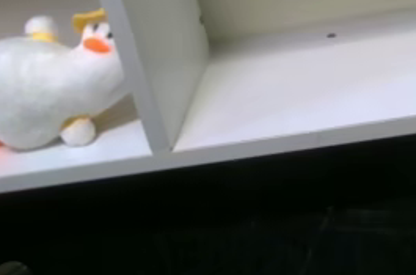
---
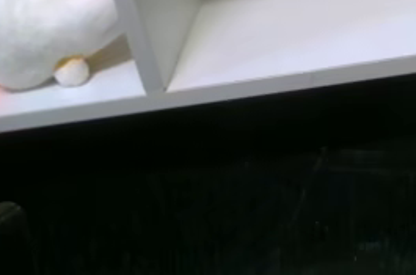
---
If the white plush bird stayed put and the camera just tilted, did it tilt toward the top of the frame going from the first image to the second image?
no
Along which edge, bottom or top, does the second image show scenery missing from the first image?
bottom
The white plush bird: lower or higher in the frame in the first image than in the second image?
lower
